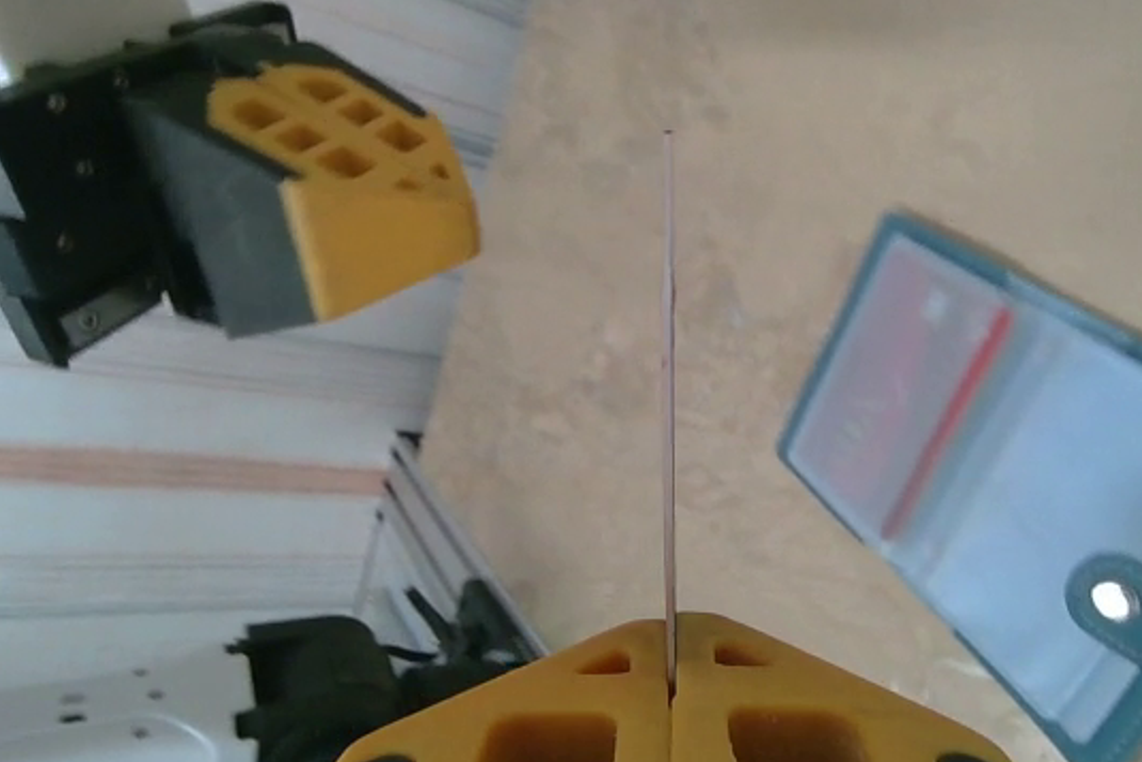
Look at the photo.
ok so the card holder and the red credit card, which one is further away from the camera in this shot red credit card
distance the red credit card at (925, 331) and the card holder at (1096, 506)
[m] 0.079
